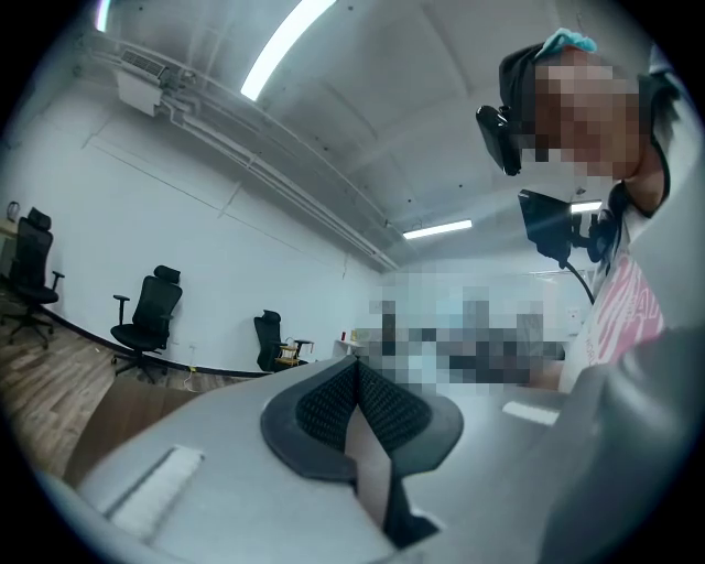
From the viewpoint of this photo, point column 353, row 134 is two hundred seventeen centimetres away.
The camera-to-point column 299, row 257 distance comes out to two hundred seventy-eight centimetres.
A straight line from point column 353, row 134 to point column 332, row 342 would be three hundred seventy centimetres long.
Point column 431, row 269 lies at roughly three hundred seventy-one centimetres from the camera.
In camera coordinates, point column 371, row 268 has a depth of four hundred thirty-two centimetres.
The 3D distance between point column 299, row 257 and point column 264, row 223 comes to eighty centimetres.
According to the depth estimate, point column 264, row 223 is two hundred thirty-five centimetres from the camera.
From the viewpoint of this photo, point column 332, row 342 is three hundred thirteen centimetres away.
